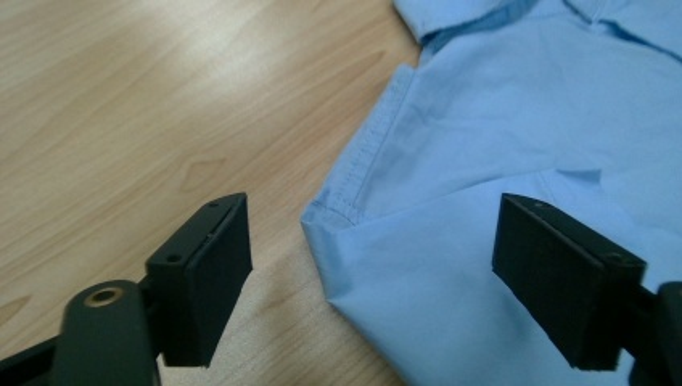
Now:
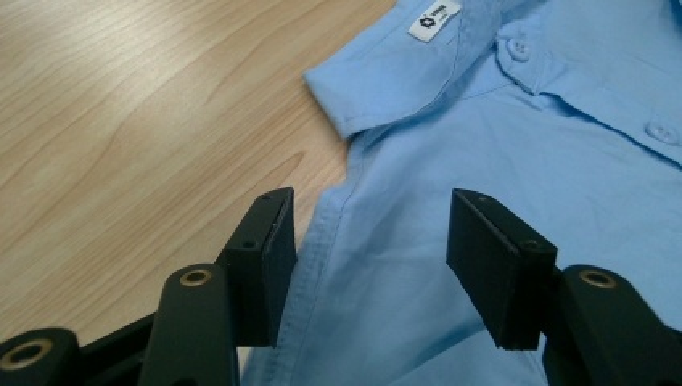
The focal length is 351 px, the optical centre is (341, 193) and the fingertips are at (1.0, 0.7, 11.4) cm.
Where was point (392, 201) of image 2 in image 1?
[453, 80]
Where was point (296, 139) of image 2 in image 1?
[380, 42]
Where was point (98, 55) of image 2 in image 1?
out of view
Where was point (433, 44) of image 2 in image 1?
out of view
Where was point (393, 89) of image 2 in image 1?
[465, 6]
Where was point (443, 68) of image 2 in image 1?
out of view
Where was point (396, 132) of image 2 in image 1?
[462, 34]
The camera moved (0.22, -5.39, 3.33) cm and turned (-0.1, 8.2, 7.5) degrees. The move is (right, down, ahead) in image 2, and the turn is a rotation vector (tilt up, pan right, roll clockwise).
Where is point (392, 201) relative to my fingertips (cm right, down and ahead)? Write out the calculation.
Match in image 1: (453, 80)
Lens distortion: small
Without the rotation = (453, 80) rotated by (0.1, -8.2, -7.5) degrees = (385, 73)
Shift in y = 73 − 201 = -128 px
Pixels from centre = 73 − 193 = -120 px
Depth = (focal length × move down − pixels from centre × move ahead) / shift = (351 × (-5.39) − (-120) × 3.33) / (-128) = (-1891.89 − (-399.6)) / (-128) = -1492.29 / (-128) = 11.7 cm
Right of the camera = (x − centre x) × depth / focal length = (392 − 341) × 11.7 / 351 = 1.7 cm
Down from the camera = (y − centre y) × depth / focal length = (201 − 193) × 11.7 / 351 = 0.3 cm
From the fingertips = (right, down, depth) − fingertips = (1.7, 0.3, 11.7) − (1.0, 0.7, 11.4) = (0.7, -0.4, 0.3) cm
Would the fingertips close on that exact spot? yes
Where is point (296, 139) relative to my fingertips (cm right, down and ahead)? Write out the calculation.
Match in image 1: (380, 42)
Lens distortion: small
Without the rotation = (380, 42) rotated by (0.1, -8.2, -7.5) degrees = (310, 41)
Shift in y = 41 − 139 = -98 px
Pixels from centre = 41 − 193 = -152 px
Depth = (focal length × move down − pixels from centre × move ahead) / shift = (351 × (-5.39) − (-152) × 3.33) / (-98) = (-1891.89 − (-506.16)) / (-98) = -1385.73 / (-98) = 14.1 cm
Right of the camera = (x − centre x) × depth / focal length = (296 − 341) × 14.1 / 351 = -1.8 cm
Down from the camera = (y − centre y) × depth / focal length = (139 − 193) × 14.1 / 351 = -2.2 cm
From the fingertips = (right, down, depth) − fingertips = (-1.8, -2.2, 14.1) − (1.0, 0.7, 11.4) = (-2.8, -2.9, 2.7) cm
Would the fingertips close on that exact spot? no
